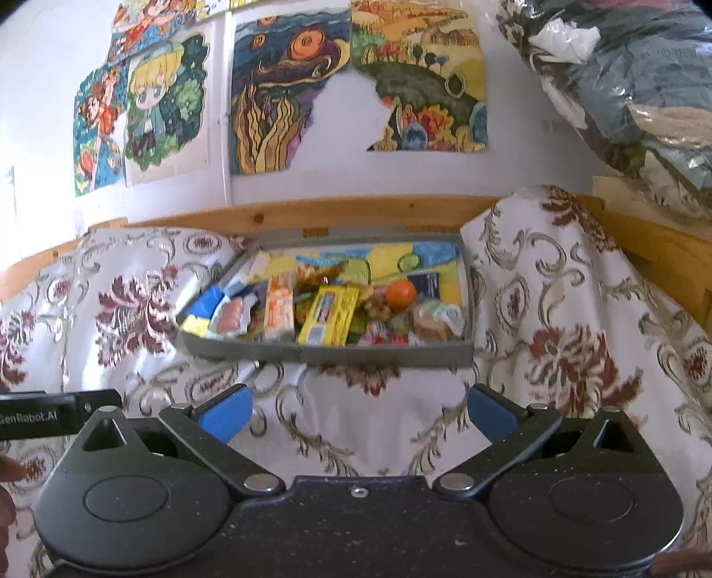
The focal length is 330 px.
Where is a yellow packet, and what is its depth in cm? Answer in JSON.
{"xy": [327, 323], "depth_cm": 36.3}
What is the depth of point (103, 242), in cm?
46.2
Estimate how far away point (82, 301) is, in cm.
37.4
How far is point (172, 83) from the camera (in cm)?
55.2
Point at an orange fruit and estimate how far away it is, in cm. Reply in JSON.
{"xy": [401, 294], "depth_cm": 37.5}
